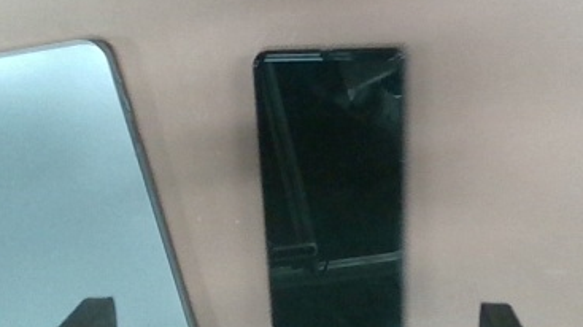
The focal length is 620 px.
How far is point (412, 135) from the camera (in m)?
0.311
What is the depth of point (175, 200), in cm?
32.6
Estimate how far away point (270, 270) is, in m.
0.322
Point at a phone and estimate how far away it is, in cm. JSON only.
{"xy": [329, 105], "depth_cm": 29.4}
